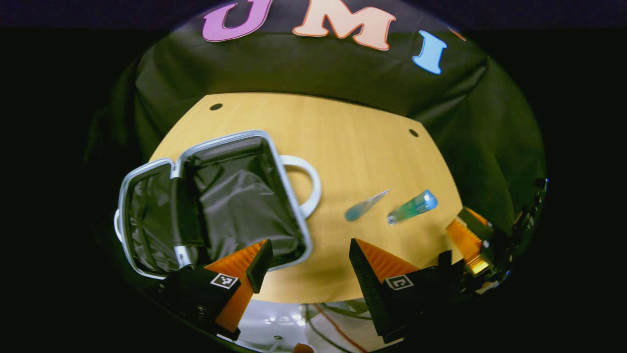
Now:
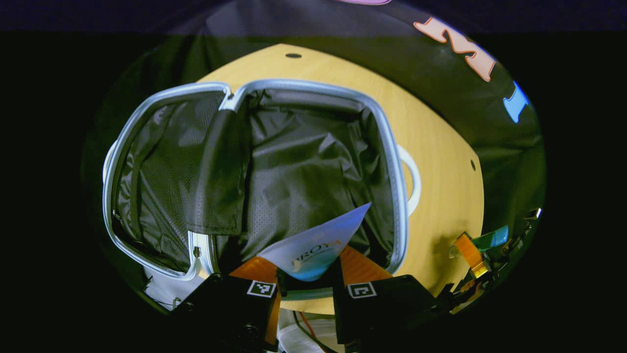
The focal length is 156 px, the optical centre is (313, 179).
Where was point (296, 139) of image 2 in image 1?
[223, 180]
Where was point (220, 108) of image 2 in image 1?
[171, 177]
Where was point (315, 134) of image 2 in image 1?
[233, 173]
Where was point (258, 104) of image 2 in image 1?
[195, 165]
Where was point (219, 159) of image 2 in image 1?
[180, 207]
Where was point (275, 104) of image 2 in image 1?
[205, 161]
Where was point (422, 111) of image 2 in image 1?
[339, 109]
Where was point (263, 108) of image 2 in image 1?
[199, 167]
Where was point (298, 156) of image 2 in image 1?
[227, 191]
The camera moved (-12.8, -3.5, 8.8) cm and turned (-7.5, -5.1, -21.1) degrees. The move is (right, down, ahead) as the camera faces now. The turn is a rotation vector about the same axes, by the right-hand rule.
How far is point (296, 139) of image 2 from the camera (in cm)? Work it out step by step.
Match in image 1: (223, 180)
Lens distortion: too large to triangulate
Depth: about 23.2 cm
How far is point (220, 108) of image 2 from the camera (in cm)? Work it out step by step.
Match in image 1: (171, 177)
Lens distortion: too large to triangulate
Depth: about 15.7 cm
